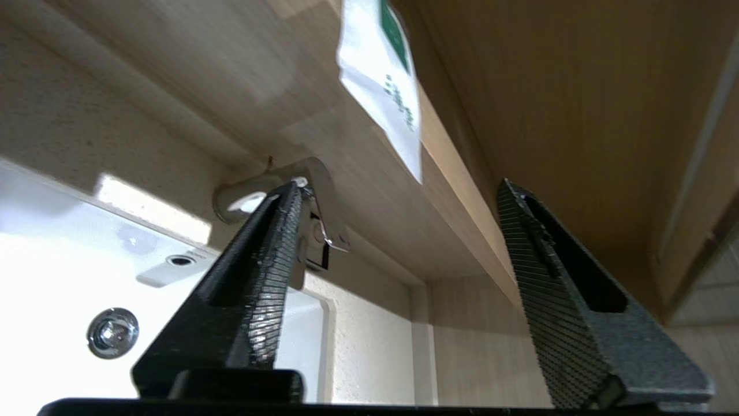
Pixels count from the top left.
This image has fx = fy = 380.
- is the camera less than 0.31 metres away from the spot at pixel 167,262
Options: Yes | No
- No
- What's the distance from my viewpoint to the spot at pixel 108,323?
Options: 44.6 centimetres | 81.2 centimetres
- 44.6 centimetres
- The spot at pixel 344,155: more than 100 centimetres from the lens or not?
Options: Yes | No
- No
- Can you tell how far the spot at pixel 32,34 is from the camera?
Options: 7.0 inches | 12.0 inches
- 12.0 inches
